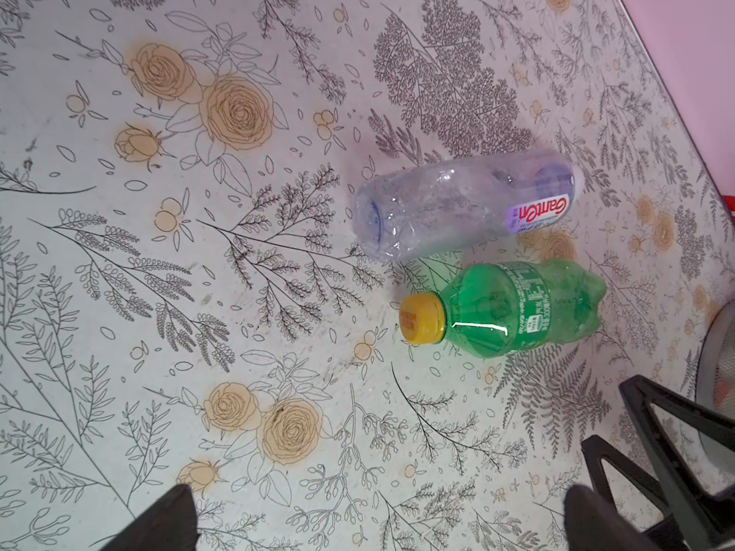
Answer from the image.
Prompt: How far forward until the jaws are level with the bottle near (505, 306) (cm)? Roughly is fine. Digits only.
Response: 15

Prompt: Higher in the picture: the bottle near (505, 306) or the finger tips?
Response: The bottle near (505, 306)

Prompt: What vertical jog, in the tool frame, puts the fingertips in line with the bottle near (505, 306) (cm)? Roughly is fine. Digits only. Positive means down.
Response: 3

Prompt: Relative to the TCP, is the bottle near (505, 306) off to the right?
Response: Yes

